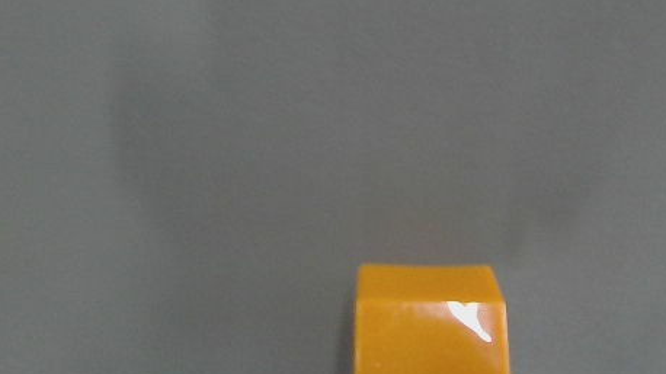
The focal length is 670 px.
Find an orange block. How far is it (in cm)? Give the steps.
Location: (431, 325)
Edge pixels: (355, 358), (508, 358)
Apparent size = 508 - 355 = 153 px
Actual size: about 3.2 cm
Distance = focal length * actual size / apparent size = 670 * 3.2 / 153 = 14.0 cm
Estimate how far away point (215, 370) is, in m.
0.205
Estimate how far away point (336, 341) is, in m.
0.203
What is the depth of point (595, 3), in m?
0.193
